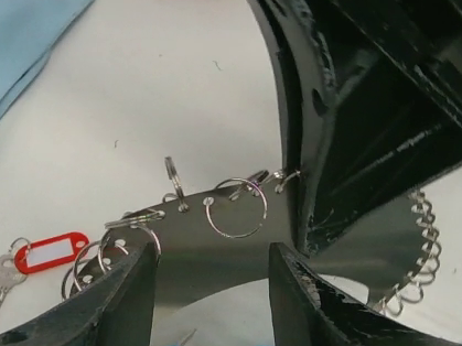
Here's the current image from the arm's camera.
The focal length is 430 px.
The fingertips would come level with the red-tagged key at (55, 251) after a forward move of 75 mm.
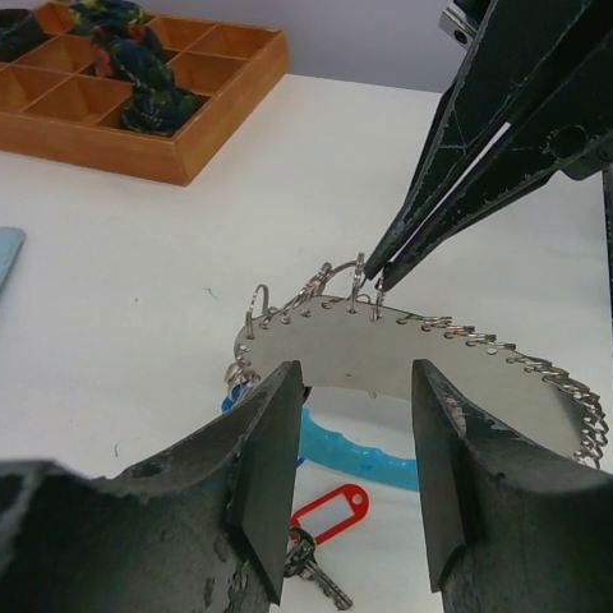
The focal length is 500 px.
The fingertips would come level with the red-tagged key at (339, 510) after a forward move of 12 mm.
